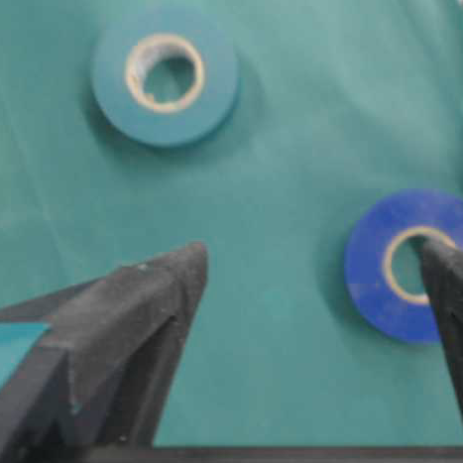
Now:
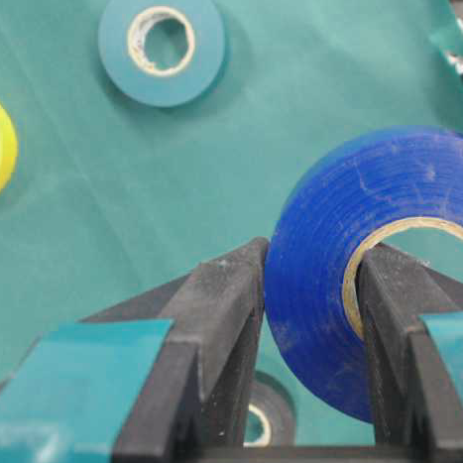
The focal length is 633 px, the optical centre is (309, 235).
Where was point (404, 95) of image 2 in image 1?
[429, 166]
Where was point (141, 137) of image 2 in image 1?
[123, 178]
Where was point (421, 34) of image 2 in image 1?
[453, 102]
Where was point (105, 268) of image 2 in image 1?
hidden
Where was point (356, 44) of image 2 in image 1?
[381, 105]
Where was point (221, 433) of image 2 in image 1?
on the gripper
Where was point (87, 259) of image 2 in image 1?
hidden
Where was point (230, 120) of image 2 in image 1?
[229, 171]
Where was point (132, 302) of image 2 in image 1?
on the gripper
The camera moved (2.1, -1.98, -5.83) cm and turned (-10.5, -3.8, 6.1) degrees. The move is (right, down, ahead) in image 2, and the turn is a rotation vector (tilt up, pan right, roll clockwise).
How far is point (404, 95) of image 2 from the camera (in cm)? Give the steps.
Match in image 1: (429, 166)
Lens distortion: small
With the camera's turn undone = (429, 166) rotated by (10.5, 3.8, -6.1) degrees = (464, 27)
Disparity in y = 27 − 95 = -68 px
Pixels from centre = 27 − 235 = -208 px
Depth = (focal length × move down − pixels from centre × move ahead) ÷ disparity = (633 × (-1.98) − (-208) × (-5.83)) ÷ (-68) = (-1253.34 − 1212.64) ÷ (-68) = -2465.98 ÷ (-68) = 36.3 cm
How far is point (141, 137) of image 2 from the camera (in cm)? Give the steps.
Match in image 1: (123, 178)
Lens distortion: small
With the camera's turn undone = (123, 178) rotated by (10.5, 3.8, -6.1) degrees = (152, 79)
Disparity in y = 79 − 137 = -58 px
Pixels from centre = 79 − 235 = -156 px
Depth = (focal length × move down − pixels from centre × move ahead) ÷ disparity = (633 × (-1.98) − (-156) × (-5.83)) ÷ (-58) = (-1253.34 − 909.48) ÷ (-58) = -2162.82 ÷ (-58) = 37.3 cm
